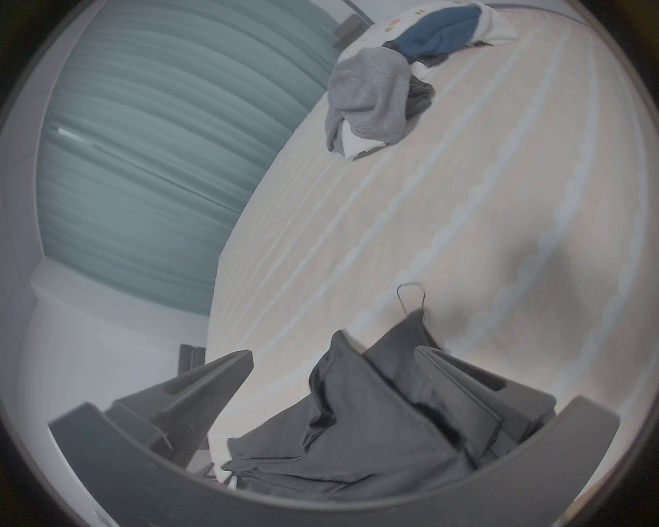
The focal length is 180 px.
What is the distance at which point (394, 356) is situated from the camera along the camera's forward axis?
0.456 ft

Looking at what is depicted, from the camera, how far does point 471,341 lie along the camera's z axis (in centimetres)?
10.7

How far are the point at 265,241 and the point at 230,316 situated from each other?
314mm

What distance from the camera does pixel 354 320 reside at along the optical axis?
0.642ft

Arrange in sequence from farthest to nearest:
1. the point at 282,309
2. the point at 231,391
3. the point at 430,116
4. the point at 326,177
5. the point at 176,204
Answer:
the point at 176,204 → the point at 326,177 → the point at 282,309 → the point at 430,116 → the point at 231,391

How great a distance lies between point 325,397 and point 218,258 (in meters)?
1.860

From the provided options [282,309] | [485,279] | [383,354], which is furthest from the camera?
[282,309]

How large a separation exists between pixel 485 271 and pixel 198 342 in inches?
107.58

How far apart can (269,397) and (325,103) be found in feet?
3.574

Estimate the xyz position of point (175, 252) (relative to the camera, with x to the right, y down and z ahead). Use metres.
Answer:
(-1.556, -0.122, 1.442)

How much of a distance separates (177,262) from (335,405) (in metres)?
2.106

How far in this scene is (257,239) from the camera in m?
0.596

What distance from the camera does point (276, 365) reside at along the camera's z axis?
279 millimetres

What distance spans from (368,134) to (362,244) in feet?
0.568

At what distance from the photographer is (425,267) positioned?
0.508 ft

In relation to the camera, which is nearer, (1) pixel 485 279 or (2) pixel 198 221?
(1) pixel 485 279

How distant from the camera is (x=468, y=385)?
0.147 ft

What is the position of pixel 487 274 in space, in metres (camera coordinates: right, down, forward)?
(0.125, 0.008, 0.112)

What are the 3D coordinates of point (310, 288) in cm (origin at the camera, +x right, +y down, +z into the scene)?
(-3.0, 3.7, 27.6)

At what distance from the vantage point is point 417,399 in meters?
0.115

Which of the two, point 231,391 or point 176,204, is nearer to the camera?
point 231,391

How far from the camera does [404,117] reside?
7.72 inches

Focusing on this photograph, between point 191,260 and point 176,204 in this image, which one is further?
point 191,260
